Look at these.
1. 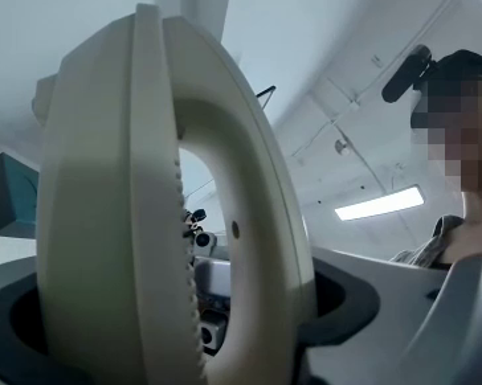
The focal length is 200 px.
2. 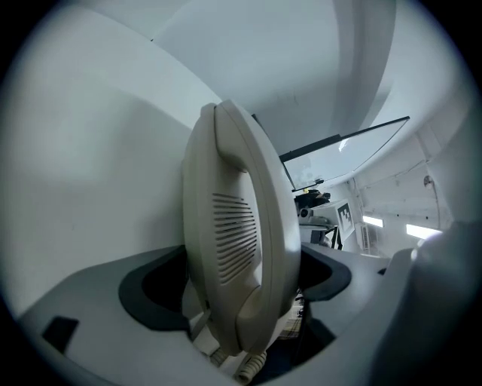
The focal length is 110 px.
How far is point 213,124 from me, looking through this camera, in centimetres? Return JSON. {"value_cm": 7.4}
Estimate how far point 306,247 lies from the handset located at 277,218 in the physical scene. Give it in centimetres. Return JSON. {"value_cm": 4.1}
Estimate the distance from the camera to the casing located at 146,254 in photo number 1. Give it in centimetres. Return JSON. {"value_cm": 5.3}
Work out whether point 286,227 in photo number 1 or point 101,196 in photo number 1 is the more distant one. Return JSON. {"value": "point 286,227 in photo number 1"}
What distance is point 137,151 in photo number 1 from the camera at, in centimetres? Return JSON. {"value_cm": 5.6}
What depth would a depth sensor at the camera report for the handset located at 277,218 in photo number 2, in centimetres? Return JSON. {"value_cm": 5.3}
